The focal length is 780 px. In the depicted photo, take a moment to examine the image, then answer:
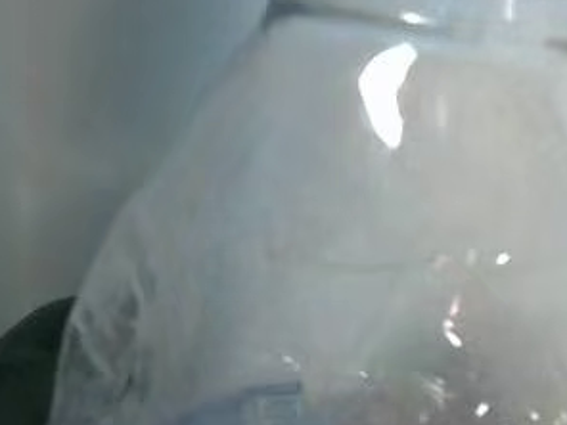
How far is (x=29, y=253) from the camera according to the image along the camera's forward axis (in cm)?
8.4

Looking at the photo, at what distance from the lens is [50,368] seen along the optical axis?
72 millimetres

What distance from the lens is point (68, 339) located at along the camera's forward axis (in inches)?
2.91

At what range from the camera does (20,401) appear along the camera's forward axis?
68 mm

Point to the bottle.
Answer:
(385,301)
